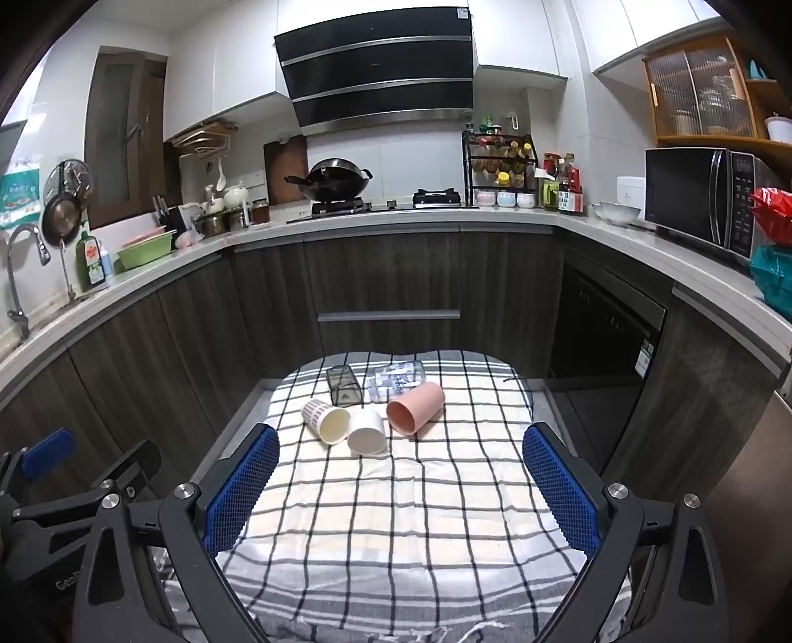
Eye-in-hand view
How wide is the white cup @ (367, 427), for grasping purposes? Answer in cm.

5.9 centimeters.

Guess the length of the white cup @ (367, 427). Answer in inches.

3.4 inches.

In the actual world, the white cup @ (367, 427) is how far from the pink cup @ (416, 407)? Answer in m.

0.099 meters.

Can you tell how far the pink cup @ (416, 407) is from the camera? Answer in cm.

54.0 centimeters.

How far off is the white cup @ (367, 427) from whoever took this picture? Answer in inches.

19.4 inches.

